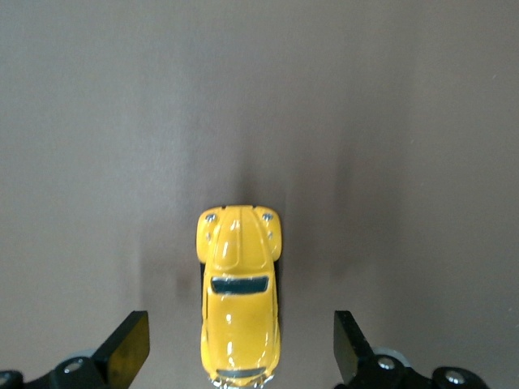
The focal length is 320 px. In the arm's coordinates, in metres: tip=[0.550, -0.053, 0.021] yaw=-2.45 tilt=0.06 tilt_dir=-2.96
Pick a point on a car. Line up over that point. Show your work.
Car: at (240, 292)
Spot straight below the gripper: (242, 316)
Error right in the image ≈ -0.001 m
Error up in the image ≈ 0.013 m
Image right, in the arm's axes = (cos(yaw), sin(yaw)) = (cos(-2.45), sin(-2.45)) = (-0.770, -0.638)
Image up, in the arm's axes = (-sin(yaw), cos(yaw)) = (0.638, -0.770)
Move = error right * image right + error up * image up = -0.001 * (-0.770, -0.638) + 0.013 * (0.638, -0.770) = (0.009, -0.009) m
New position = tip + move = (0.550, -0.053) + (0.009, -0.009) = (0.559, -0.062) m
Length of the move = sqrt(0.009^2 + (-0.009)^2) = 0.013 m
Lined up already (within 0.02 m)? 0.013 < 0.02, so yes
